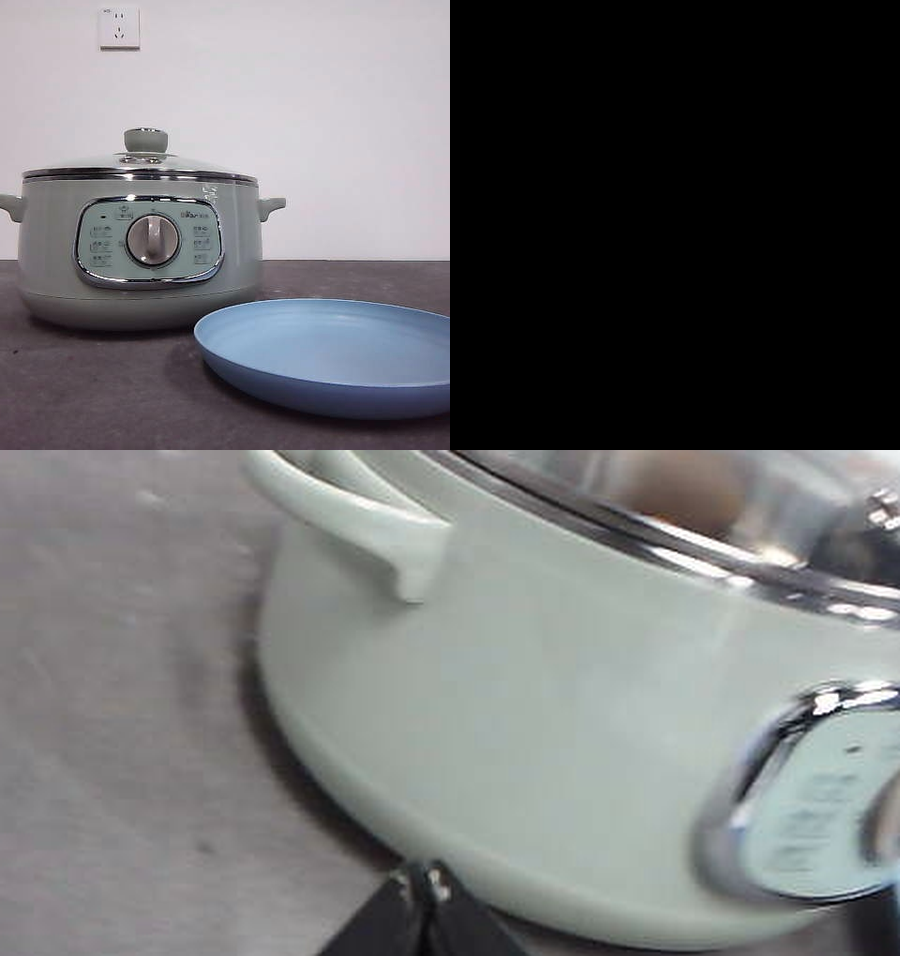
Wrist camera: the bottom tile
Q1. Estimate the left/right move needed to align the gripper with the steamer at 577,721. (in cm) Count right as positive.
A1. +4.0

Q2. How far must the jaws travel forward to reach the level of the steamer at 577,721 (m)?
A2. 0.115

